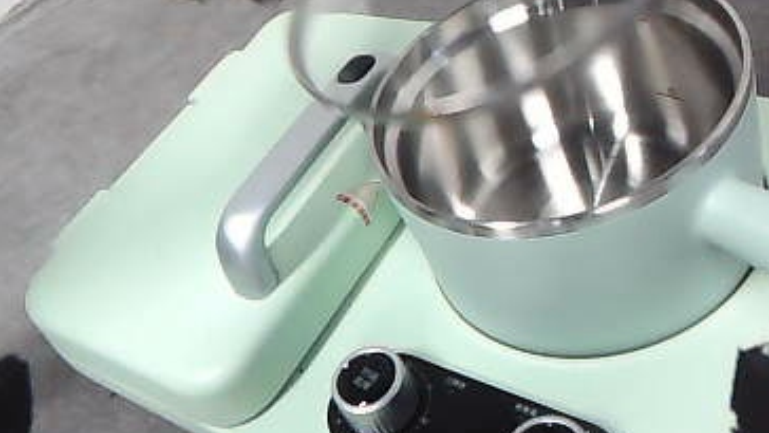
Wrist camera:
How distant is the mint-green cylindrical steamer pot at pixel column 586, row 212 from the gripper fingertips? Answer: The straight-line distance between the gripper tips and the mint-green cylindrical steamer pot is 22.3 cm.
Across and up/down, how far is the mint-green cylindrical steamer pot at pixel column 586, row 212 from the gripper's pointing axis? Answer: The sideways and vertical offset from the gripper's axis to the mint-green cylindrical steamer pot at pixel column 586, row 212 is 7.2 cm to the right and 6.7 cm down.
